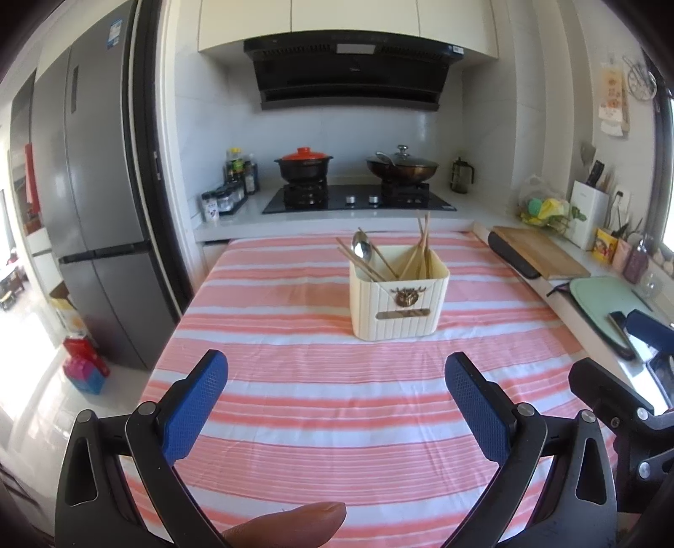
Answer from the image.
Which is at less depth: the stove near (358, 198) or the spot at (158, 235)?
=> the spot at (158, 235)
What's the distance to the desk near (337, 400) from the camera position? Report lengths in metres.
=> 0.353 metres
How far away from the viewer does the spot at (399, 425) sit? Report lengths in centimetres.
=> 31.1 centimetres
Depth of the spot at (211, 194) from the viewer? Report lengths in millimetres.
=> 841 millimetres
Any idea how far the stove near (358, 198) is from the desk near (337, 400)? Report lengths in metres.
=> 0.875 metres
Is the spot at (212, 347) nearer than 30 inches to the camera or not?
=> yes
